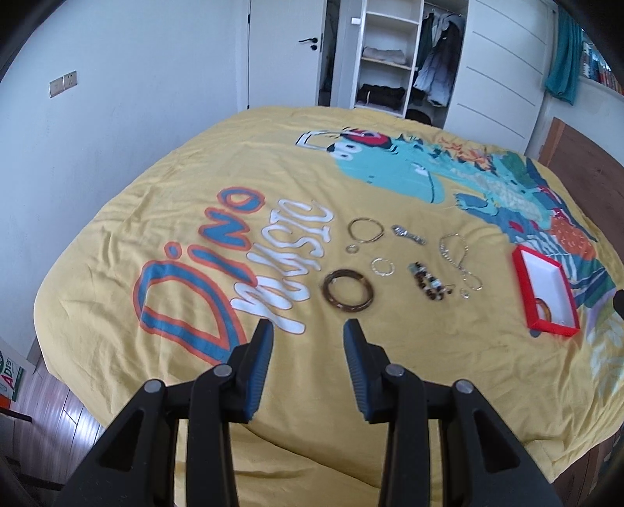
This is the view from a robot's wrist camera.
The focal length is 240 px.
(1) Okay, how far behind the surface at 433,254 does the surface at 389,209 sit?
(1) 52 mm
(2) 78 mm
Solution: (2)
(2) Roughly how far is the surface at 433,254 from the surface at 342,148 in the actual scene?
(1) 460 mm
(2) 215 mm
(3) 315 mm
Solution: (1)
(3) Estimate depth: the surface at 215,318.
(1) 554 mm
(2) 289 mm
Solution: (2)
(4) Which object, the surface at 342,148 or the surface at 177,174, has more distance to the camera?
(1) the surface at 177,174
(2) the surface at 342,148
Solution: (2)
(5) What is the depth value of the surface at 130,282?
(1) 314 mm
(2) 1141 mm
(3) 599 mm
(4) 165 mm
Solution: (1)
(6) Estimate the true distance between the surface at 495,137 and the surface at 130,282.
(1) 423 mm
(2) 2023 mm
(3) 4426 mm
(4) 925 mm
Solution: (2)
(7) Find the depth of the surface at 495,137.
(1) 1936 mm
(2) 1130 mm
Solution: (2)
(8) What's the straight distance from the surface at 177,174 over to the surface at 215,318?
(1) 225 mm
(2) 471 mm
Solution: (2)
